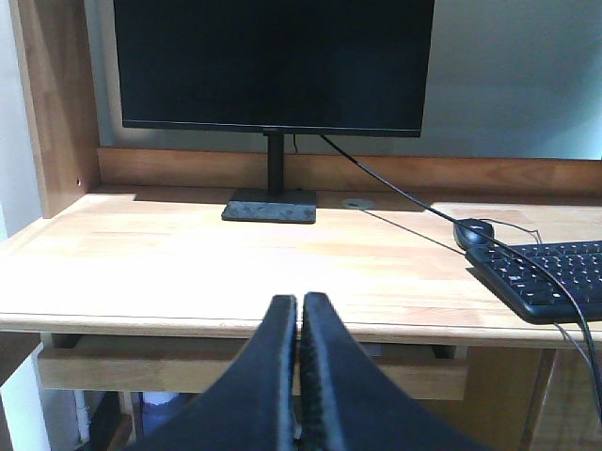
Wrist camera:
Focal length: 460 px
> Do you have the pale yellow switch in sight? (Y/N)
N.
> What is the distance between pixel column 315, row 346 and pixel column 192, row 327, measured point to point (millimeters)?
477
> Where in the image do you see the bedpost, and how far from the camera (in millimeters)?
Bedpost not found.
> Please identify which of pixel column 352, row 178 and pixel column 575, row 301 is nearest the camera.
pixel column 575, row 301
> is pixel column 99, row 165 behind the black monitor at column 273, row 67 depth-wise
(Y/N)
Y.
